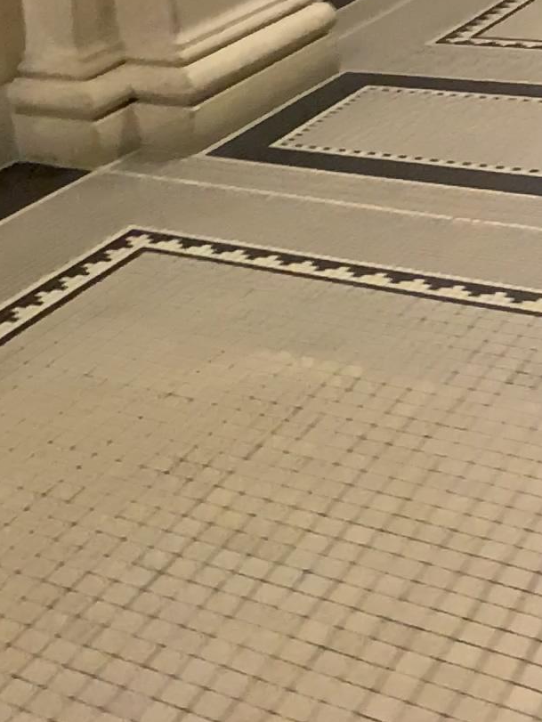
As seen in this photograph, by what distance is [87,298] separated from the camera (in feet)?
9.01

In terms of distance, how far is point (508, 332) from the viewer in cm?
251

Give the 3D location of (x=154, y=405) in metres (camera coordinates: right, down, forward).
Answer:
(-0.19, 0.07, 2.33)

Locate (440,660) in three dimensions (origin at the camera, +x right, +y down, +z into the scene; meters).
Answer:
(0.20, 0.36, 1.73)

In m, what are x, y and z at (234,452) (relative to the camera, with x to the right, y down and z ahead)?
(-0.06, 0.14, 2.18)

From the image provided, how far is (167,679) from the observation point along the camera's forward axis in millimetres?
1716

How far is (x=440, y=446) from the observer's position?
2.17m

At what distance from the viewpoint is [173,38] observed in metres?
3.62

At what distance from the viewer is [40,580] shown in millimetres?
1905

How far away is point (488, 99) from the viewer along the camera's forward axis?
12.5ft

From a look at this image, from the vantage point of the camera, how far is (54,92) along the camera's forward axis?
347cm

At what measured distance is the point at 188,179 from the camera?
11.0 feet
